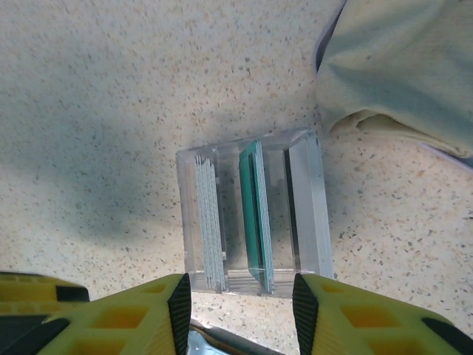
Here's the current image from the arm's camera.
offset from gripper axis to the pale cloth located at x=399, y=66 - Right: 10.8 cm; up: 5.5 cm
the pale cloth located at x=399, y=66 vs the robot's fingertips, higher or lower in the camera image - Higher
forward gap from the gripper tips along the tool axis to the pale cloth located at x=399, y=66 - 14.1 cm
